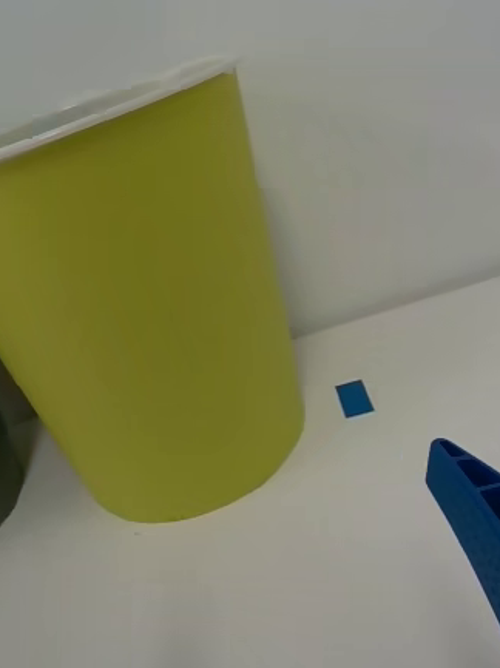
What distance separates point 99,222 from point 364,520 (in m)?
0.20

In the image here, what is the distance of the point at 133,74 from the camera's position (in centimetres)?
39.7

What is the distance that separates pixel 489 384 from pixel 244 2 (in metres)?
0.29

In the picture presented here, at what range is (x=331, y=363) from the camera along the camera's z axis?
0.46 metres

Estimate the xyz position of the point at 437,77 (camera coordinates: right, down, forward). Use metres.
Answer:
(0.133, -0.182, 0.426)

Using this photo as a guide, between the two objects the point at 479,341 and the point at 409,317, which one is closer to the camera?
the point at 479,341

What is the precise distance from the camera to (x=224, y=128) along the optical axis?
0.940ft

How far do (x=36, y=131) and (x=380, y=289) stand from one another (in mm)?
292

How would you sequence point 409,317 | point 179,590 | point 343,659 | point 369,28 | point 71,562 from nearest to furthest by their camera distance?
point 343,659
point 179,590
point 71,562
point 369,28
point 409,317

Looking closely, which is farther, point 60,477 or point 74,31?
point 60,477

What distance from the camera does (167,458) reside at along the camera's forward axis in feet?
1.11

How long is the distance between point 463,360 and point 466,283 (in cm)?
11.5

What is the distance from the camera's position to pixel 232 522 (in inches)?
13.74

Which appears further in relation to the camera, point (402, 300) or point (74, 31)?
point (402, 300)

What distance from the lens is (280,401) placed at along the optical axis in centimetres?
37.1

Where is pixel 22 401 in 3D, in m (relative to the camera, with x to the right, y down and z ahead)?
(-0.193, 0.057, 0.505)

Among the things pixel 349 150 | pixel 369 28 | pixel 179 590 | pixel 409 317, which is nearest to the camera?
pixel 179 590

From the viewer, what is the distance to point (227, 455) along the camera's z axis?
34.9 cm

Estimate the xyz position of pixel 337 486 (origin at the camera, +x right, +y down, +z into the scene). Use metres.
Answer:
(0.048, 0.085, 0.351)

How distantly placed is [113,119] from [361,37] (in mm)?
240

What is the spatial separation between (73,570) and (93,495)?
0.170 ft

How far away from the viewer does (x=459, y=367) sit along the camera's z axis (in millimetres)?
414

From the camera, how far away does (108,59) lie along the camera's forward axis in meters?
0.39
